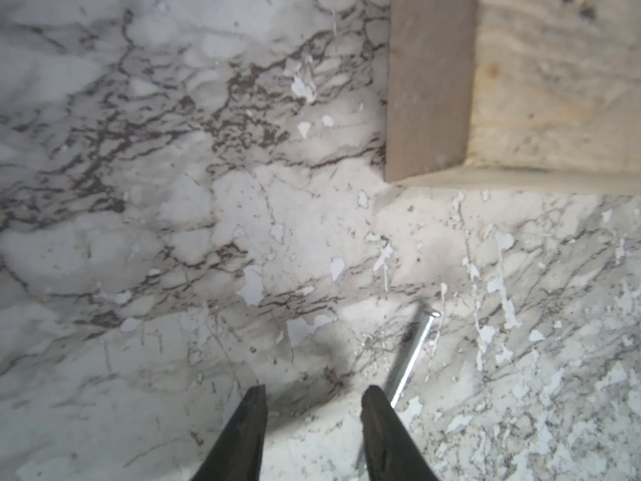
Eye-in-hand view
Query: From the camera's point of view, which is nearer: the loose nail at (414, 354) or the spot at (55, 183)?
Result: The spot at (55, 183).
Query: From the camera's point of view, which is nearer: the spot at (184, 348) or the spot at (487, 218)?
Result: The spot at (184, 348).
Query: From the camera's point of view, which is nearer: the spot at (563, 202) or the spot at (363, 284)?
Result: The spot at (363, 284).
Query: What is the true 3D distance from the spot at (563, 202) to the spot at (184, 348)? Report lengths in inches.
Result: About 7 in.
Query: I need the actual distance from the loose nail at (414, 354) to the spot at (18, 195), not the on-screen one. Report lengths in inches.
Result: About 6 in.
